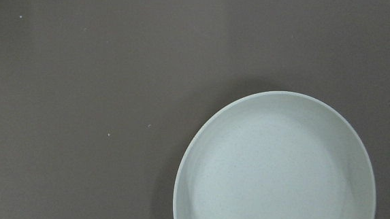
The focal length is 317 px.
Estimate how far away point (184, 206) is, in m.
0.316
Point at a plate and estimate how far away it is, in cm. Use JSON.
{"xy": [274, 165], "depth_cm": 33.8}
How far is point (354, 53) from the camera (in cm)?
37.3
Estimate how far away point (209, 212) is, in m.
0.330
